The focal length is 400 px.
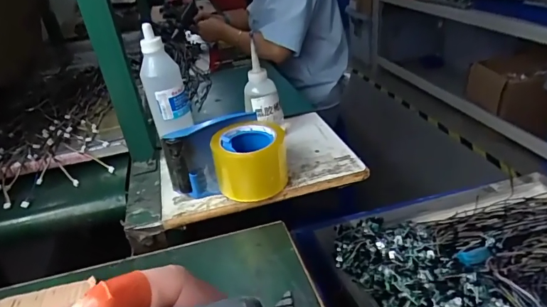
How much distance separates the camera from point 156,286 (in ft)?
0.491

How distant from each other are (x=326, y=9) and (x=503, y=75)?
5.137 feet

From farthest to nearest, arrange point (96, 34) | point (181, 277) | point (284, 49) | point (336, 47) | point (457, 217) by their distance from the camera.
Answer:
1. point (336, 47)
2. point (284, 49)
3. point (457, 217)
4. point (96, 34)
5. point (181, 277)

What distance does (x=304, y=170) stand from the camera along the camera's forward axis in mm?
604

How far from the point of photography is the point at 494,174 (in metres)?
1.966

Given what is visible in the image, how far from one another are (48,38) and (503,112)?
2097 millimetres

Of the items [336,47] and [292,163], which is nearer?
[292,163]

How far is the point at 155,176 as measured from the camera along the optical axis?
0.633 metres

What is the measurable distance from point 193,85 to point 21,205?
1.652 ft

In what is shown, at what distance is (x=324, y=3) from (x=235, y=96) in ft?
1.483

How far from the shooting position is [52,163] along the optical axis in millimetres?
664

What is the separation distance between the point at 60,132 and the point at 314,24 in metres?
0.770

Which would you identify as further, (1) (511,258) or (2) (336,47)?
(2) (336,47)

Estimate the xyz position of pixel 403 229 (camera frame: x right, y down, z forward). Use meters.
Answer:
(0.231, 0.135, 0.723)

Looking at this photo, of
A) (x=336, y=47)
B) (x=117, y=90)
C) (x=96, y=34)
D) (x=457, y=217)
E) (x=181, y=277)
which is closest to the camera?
(x=181, y=277)

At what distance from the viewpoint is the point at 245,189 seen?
1.765ft

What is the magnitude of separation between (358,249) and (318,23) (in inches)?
29.72

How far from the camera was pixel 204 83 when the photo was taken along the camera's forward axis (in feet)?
3.245

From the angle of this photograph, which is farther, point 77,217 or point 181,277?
point 77,217

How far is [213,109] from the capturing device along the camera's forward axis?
0.884 m

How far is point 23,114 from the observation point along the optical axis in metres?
0.829

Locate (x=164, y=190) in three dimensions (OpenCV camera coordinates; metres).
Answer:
(-0.166, 0.056, 0.598)

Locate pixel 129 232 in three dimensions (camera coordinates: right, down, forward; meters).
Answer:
(-0.196, 0.107, 0.532)
